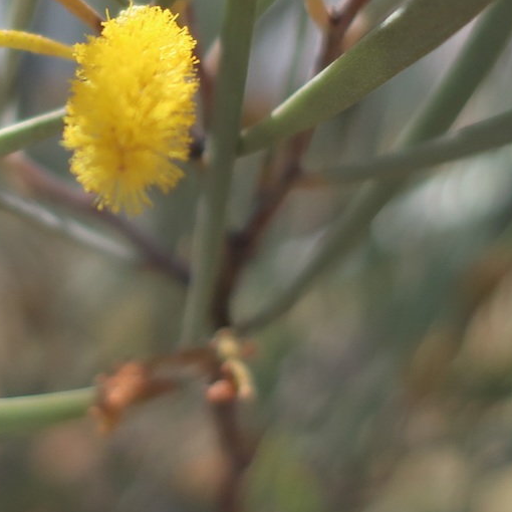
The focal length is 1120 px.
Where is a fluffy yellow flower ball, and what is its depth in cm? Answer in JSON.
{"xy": [131, 107], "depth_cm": 8.2}
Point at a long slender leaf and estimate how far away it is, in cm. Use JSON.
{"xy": [232, 21], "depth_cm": 8.2}
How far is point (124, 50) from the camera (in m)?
0.082
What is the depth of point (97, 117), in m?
0.082
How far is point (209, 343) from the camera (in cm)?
10.9
